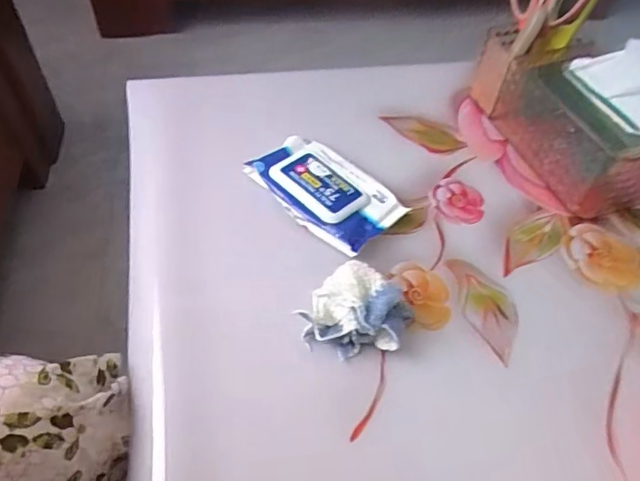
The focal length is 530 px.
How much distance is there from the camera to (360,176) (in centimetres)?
54.2

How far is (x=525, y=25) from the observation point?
2.008 ft

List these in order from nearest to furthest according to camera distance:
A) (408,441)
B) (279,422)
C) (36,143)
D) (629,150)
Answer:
(629,150)
(408,441)
(279,422)
(36,143)

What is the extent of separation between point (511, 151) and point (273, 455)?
55.1 centimetres

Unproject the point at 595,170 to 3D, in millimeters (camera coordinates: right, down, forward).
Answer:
(269, -68, 519)

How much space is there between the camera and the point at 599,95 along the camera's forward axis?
55.0cm

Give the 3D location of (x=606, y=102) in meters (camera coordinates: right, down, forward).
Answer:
(0.292, -0.141, 0.542)

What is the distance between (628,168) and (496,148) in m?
0.15

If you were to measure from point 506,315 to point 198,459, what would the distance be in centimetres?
54.5

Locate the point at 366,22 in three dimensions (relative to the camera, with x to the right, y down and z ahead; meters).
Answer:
(0.126, -0.597, 1.459)

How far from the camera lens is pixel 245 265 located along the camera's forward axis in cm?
75.5

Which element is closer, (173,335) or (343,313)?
(343,313)

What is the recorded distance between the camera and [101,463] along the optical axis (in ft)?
1.31

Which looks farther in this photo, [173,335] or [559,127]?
[173,335]

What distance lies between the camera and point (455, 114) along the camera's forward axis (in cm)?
67.7

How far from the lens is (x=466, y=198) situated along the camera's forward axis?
0.56 meters

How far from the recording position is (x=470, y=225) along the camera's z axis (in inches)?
21.49

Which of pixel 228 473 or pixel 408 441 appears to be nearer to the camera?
pixel 408 441

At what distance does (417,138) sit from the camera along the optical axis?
2.036ft

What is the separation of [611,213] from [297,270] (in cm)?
38.9

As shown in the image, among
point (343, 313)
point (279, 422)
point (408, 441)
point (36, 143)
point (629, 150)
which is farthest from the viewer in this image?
point (36, 143)

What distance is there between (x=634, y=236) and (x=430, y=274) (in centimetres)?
22.2

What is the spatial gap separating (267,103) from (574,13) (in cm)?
38.2
